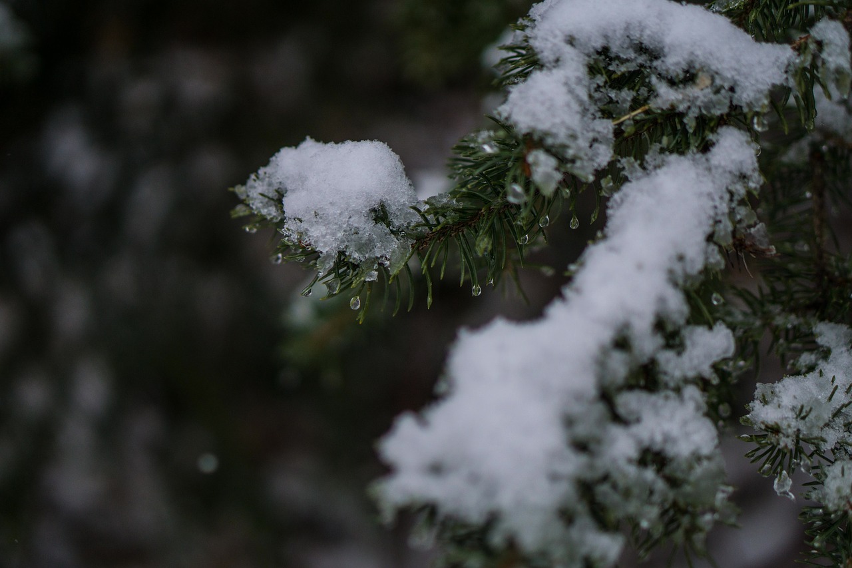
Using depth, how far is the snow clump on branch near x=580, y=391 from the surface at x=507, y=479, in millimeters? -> 42
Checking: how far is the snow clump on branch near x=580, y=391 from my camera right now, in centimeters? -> 21.3
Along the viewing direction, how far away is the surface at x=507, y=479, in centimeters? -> 19.5
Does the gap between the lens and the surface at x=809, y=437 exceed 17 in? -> No.
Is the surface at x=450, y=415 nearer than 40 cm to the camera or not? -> Yes.
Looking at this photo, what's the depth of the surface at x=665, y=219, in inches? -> 10.0
